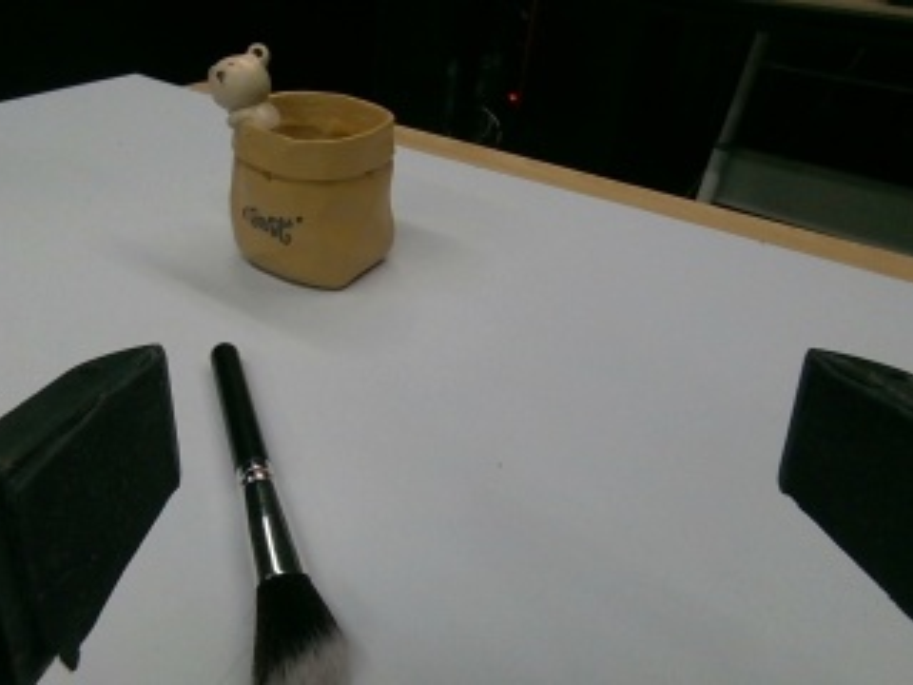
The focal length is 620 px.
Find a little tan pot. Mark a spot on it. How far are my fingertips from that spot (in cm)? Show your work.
Where the fingertips would meet: pixel (470, 378), depth ≈ 11.2 cm
Little tan pot: pixel (309, 209), depth ≈ 28.5 cm
Ahead = object depth - fingertip depth = 28.5 - 11.2 = 17.3 cm
Right of the fingertips ≈ -6.0 cm
Down from the fingertips ≈ -6.7 cm
Straight-line distance = √(ahead² + right² + down²) = √(17.3² + (-6.0)² + (-6.7)²) = 19.5 cm
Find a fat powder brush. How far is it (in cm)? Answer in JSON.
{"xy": [298, 635], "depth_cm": 15.0}
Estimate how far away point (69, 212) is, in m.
0.372
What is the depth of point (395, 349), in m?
0.274
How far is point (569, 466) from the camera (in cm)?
22.2
